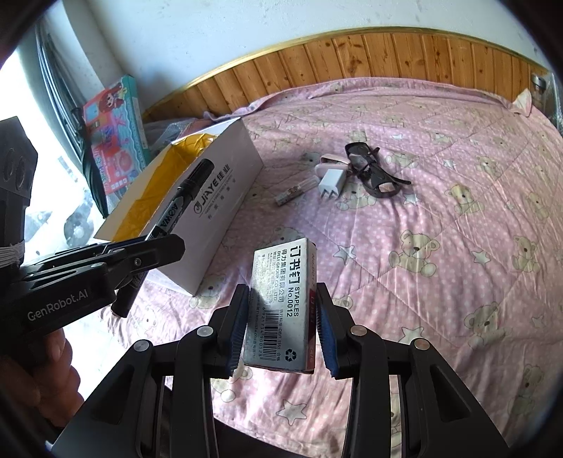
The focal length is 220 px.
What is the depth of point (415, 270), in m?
0.204
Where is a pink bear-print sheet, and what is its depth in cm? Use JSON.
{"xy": [456, 261], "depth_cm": 18.6}
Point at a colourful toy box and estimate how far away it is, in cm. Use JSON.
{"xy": [112, 115], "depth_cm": 61.4}
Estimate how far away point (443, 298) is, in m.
0.171
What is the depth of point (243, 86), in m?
0.659
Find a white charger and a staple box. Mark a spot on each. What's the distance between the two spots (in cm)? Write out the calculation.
White charger: at (331, 185), depth ≈ 30.9 cm
Staple box: at (282, 319), depth ≈ 9.9 cm
Offset across the image ≈ 13.6 cm
Depth offset = 30.9 - 9.9 = 21.0 cm
Distance = sqrt(offset across the image^2 + depth offset^2) = sqrt(13.6^2 + 21.0^2) = 25.0 cm
